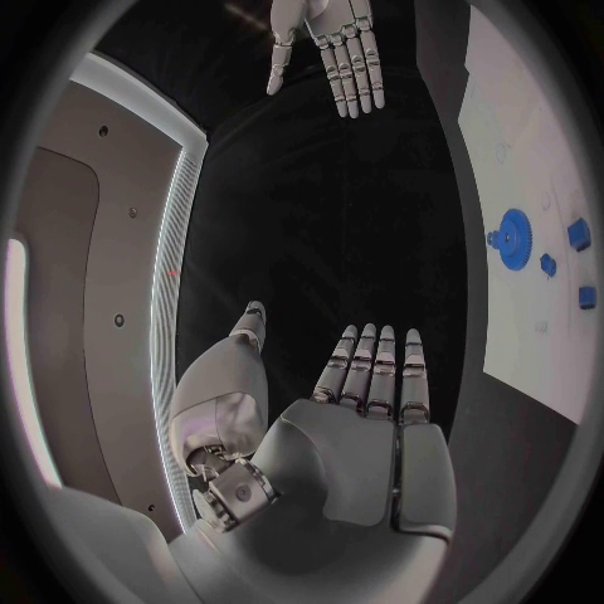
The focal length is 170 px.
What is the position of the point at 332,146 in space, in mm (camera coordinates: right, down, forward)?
(116, -518, 595)

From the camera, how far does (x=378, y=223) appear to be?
0.51m

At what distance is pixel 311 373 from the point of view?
1.888ft

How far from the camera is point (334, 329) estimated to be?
56.1 cm

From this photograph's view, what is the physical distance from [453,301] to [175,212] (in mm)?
1737

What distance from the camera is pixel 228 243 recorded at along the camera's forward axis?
885mm

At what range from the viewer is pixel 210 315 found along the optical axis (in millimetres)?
943

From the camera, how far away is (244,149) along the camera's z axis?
877 mm

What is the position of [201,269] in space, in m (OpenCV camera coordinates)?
(-0.681, -0.176, 1.016)

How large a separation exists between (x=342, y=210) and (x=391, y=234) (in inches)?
7.37

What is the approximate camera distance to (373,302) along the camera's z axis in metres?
0.51

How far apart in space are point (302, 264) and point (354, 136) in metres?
0.48

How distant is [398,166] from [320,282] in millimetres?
442

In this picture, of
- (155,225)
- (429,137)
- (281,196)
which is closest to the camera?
(429,137)

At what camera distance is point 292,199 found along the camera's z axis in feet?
2.24

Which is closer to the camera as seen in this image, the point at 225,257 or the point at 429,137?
the point at 429,137

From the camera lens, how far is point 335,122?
1.926 feet

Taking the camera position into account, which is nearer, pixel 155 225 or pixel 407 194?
pixel 407 194

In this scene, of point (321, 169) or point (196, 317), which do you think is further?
point (196, 317)

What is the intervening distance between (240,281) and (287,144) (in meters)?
0.60

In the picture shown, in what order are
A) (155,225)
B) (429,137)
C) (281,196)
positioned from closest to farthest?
1. (429,137)
2. (281,196)
3. (155,225)

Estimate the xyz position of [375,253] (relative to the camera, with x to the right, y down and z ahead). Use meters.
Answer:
(0.227, -0.127, 0.515)

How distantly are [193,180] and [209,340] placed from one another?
3.667ft
